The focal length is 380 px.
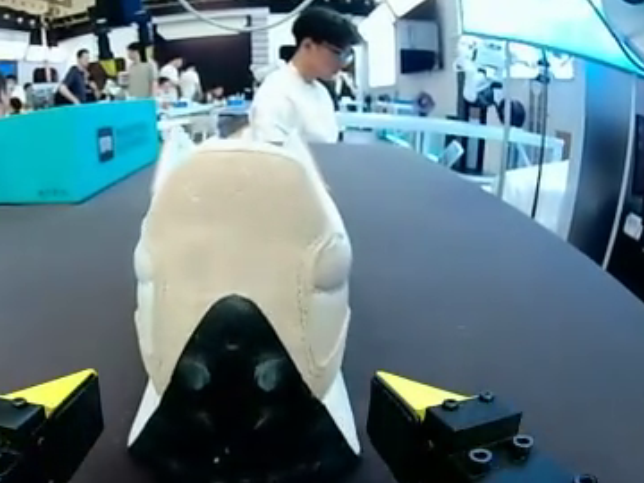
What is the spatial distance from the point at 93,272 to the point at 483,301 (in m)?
0.311

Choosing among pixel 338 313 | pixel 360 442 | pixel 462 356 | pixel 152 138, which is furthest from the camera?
pixel 152 138

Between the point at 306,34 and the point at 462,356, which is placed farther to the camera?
the point at 306,34

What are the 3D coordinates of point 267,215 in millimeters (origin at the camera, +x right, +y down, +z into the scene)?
(-14, -7, 98)

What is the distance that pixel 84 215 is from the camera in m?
0.398

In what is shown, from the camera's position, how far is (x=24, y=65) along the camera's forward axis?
5.236 meters

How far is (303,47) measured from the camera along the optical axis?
126.1cm

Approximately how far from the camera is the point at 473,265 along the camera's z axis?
1.092 feet

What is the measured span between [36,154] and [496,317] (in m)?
0.570

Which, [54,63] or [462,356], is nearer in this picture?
[462,356]

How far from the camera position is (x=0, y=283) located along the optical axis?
228 millimetres

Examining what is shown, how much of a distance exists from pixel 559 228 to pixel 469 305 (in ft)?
6.351

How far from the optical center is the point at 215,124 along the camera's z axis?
8.779 feet

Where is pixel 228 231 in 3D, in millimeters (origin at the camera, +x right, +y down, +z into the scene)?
(-24, -3, 95)

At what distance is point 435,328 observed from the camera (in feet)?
0.782

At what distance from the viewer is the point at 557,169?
1.869m

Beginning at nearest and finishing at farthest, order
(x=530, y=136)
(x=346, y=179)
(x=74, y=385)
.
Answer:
(x=74, y=385), (x=346, y=179), (x=530, y=136)

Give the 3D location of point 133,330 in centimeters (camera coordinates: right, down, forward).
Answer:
(-11.3, 5.6, 20.7)

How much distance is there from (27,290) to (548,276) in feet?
1.495

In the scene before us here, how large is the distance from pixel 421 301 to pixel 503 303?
7.1 cm

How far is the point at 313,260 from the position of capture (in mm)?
105

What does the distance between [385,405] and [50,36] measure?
358.53 inches

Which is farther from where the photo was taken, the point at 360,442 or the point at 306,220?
the point at 360,442
